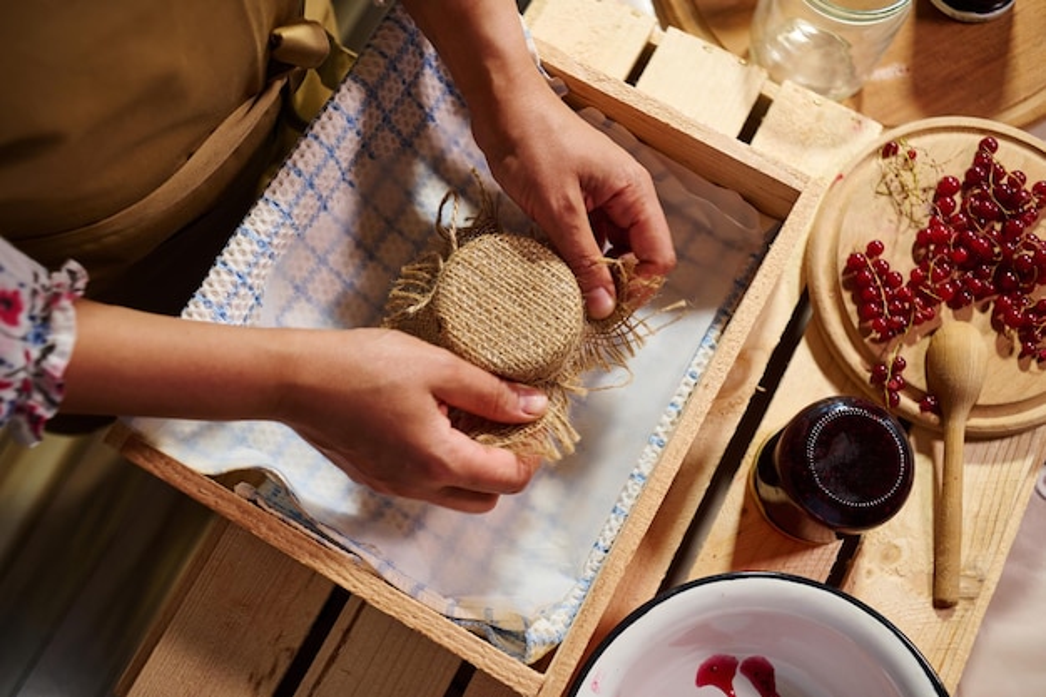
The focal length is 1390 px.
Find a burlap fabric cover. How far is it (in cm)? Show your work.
Location: (510, 320)
Edge pixels: (436, 223), (577, 440)
Span in the image = √((577 - 436)² + (440 - 223)²) = 259 px
Physical span ≈ 15.2 cm
Depth = focal length × physical span / span in the image = 1390 × 15.2 / 259 = 81.6 cm
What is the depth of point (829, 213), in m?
0.951
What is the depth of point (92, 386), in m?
0.705
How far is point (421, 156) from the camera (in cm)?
92.9
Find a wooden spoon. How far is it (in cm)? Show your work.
Location: (956, 405)
Edge pixels: (946, 605), (959, 321)
Span in the image = √((959 - 946)² + (605 - 321)²) = 284 px
Physical span ≈ 18.4 cm
Depth = focal length × physical span / span in the image = 1390 × 18.4 / 284 = 90.1 cm
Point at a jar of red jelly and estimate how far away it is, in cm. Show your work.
Location: (834, 470)
Edge pixels: (759, 505), (906, 435)
Span in the image = √((906 - 759)² + (505 - 435)²) = 163 px
Physical span ≈ 9.9 cm
Depth = focal length × physical span / span in the image = 1390 × 9.9 / 163 = 84.4 cm
